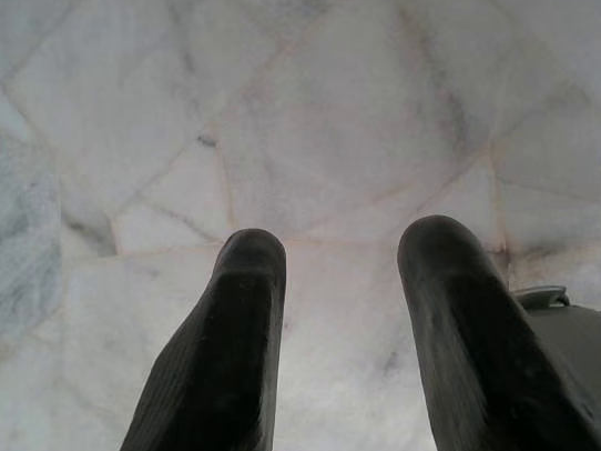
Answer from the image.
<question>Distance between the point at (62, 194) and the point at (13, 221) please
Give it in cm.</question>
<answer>About 10.4 cm</answer>
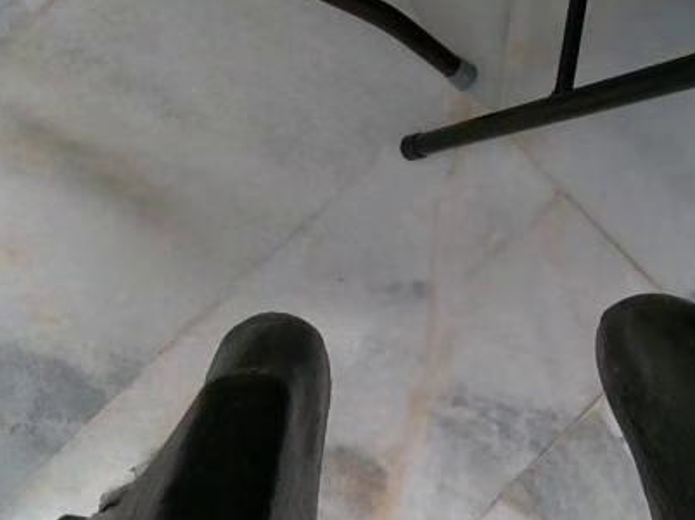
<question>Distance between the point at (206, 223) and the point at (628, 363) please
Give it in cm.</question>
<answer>About 60.5 cm</answer>
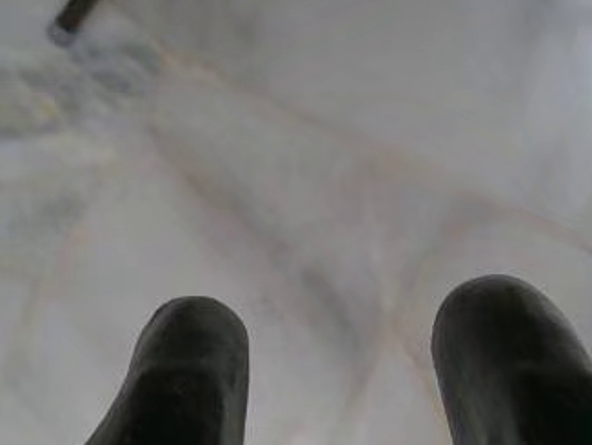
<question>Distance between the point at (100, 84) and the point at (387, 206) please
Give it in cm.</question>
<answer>About 31.2 cm</answer>
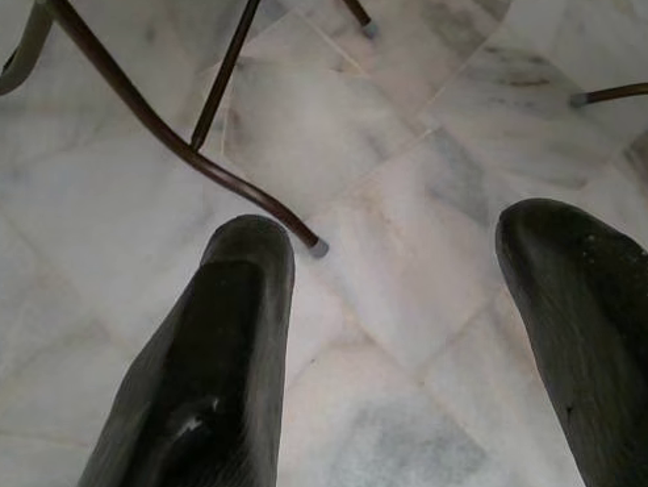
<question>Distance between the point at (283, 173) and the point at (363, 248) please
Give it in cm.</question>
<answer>About 17.4 cm</answer>
